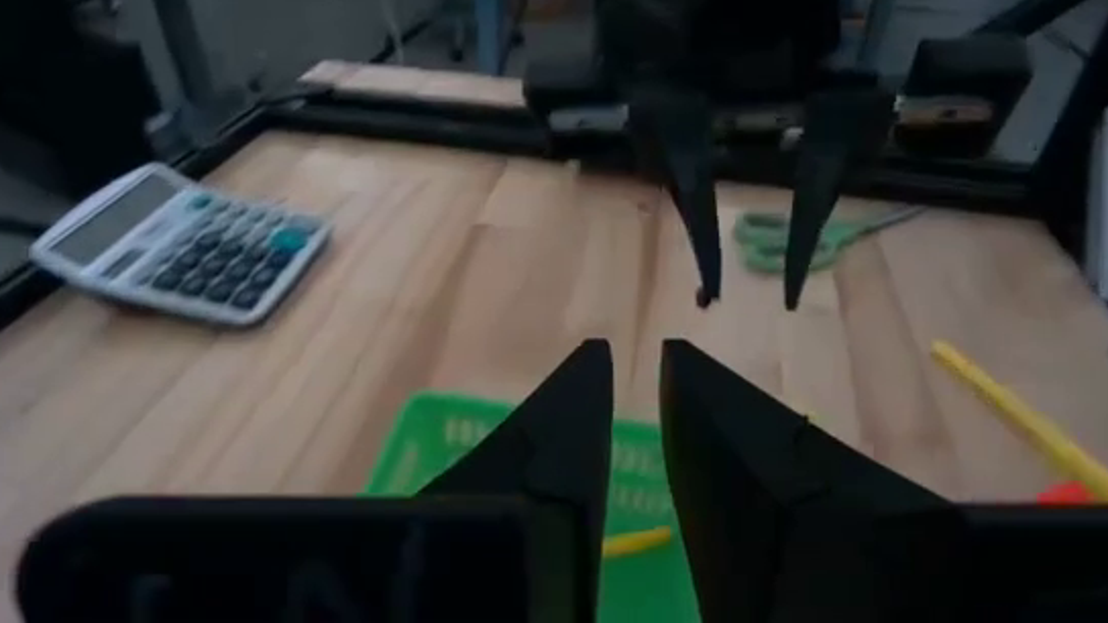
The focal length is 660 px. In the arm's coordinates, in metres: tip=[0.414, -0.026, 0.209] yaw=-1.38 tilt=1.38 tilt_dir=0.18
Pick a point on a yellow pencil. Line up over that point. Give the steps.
Yellow pencil: at (1080, 467)
Spot straight below the gripper: below the image
Offset right in the image ≈ 0.261 m
Offset up in the image ≈ 0.155 m
Image right, in the arm's axes = (cos(yaw), sin(yaw)) = (cos(-1.38), sin(-1.38)) = (0.190, -0.982)
Image up, in the arm's axes = (-sin(yaw), cos(yaw)) = (0.982, 0.190)
Move = offset right · image right + offset up · image up = 0.261 · (0.190, -0.982) + 0.155 · (0.982, 0.190) = (0.202, -0.227) m
New position = tip + move = (0.414, -0.026) + (0.202, -0.227) = (0.616, -0.253) m
Length of the move = √(0.202² + (-0.227)²) = 0.304 m
Lined up already (within 0.02 m)? 0.304 ≥ 0.02, so no
